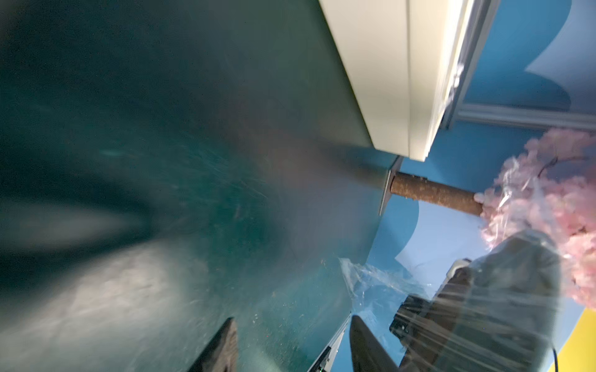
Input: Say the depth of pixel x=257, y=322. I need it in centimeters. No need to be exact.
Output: ~21 cm
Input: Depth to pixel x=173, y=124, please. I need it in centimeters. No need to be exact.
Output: ~9 cm
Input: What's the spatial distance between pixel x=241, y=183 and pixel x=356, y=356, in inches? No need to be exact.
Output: ~4 in
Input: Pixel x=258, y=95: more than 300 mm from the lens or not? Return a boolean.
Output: False
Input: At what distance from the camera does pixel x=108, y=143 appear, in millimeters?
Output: ~73 mm
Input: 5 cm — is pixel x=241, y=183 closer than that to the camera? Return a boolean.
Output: False
